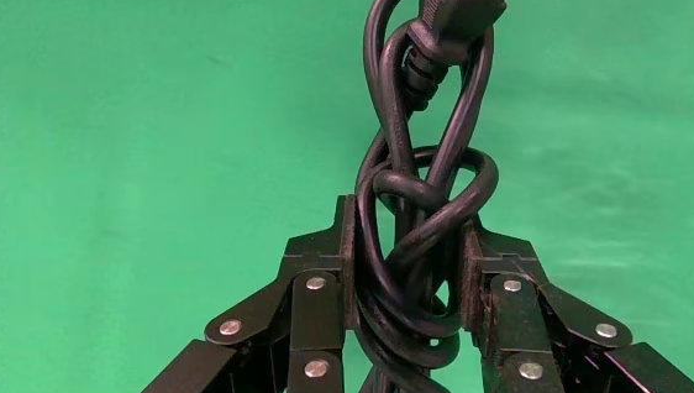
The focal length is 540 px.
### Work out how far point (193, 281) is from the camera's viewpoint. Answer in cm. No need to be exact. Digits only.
27

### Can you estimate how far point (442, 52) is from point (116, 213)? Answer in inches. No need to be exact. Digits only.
8

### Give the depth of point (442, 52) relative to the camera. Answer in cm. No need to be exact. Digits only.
14

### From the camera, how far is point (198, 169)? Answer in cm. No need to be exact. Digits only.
26

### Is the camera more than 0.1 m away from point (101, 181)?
Yep.

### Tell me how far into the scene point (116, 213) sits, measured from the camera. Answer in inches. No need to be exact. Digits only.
11

